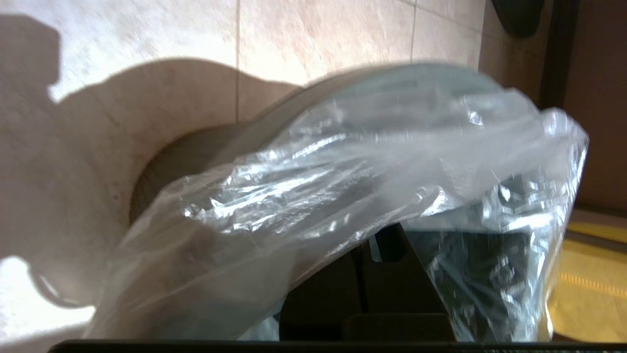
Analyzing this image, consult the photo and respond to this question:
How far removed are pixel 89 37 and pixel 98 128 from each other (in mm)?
83

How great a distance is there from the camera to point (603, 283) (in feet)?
1.610

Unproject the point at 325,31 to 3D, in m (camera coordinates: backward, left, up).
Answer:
(-0.420, -0.021, 0.193)

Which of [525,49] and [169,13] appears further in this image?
[525,49]

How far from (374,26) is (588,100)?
566mm

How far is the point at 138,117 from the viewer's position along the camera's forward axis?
323 millimetres

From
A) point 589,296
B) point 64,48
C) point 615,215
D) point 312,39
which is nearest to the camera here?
point 64,48

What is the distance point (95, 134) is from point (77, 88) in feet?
0.143

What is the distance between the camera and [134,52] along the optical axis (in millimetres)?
312

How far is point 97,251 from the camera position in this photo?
1.055 feet

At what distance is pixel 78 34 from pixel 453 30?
550mm

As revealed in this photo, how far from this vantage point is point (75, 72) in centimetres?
29.0

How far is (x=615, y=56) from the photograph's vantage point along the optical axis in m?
0.644

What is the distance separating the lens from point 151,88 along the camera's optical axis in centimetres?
32.5

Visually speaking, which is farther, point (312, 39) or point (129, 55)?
point (312, 39)

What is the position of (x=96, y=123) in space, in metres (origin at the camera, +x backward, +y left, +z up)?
(-0.305, 0.205, 0.052)

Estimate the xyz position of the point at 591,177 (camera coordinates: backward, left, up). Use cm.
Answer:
(-69.6, -62.6, -0.1)

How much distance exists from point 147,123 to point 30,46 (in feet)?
0.345

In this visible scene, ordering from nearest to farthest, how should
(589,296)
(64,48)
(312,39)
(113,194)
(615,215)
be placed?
1. (64,48)
2. (113,194)
3. (312,39)
4. (589,296)
5. (615,215)

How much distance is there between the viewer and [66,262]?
1.012 feet

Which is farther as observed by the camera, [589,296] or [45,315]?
[589,296]

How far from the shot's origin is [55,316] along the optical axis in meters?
0.309

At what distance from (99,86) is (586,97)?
90.1 centimetres
